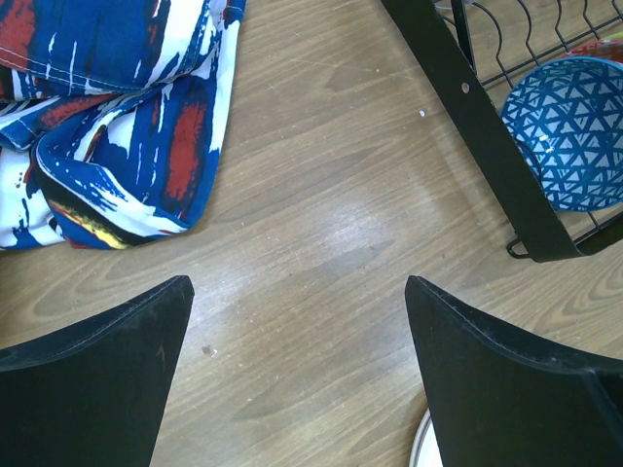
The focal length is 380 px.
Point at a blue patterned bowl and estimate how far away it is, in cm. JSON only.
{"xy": [563, 112], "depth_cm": 31.7}
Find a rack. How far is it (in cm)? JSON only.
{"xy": [449, 51], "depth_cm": 29.0}
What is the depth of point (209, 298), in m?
0.307
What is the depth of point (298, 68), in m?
0.344
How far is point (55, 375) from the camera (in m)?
0.073
